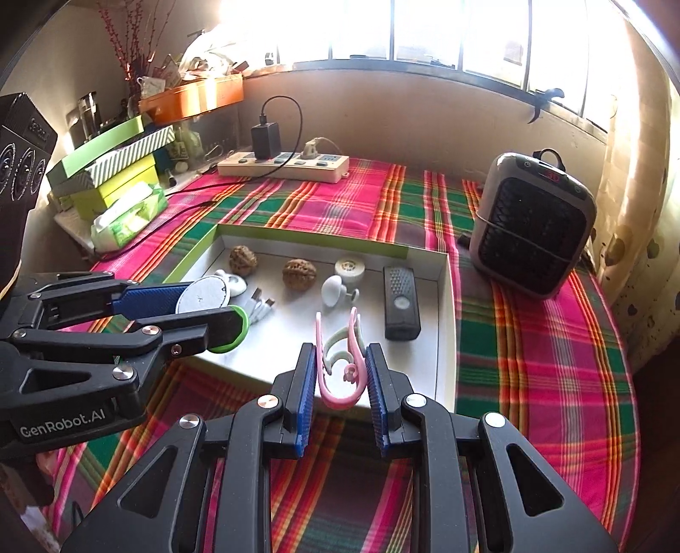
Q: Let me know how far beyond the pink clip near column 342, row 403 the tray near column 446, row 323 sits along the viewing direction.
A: 8.3cm
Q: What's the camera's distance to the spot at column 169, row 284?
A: 12.5cm
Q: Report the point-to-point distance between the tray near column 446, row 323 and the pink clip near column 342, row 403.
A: 11.7cm
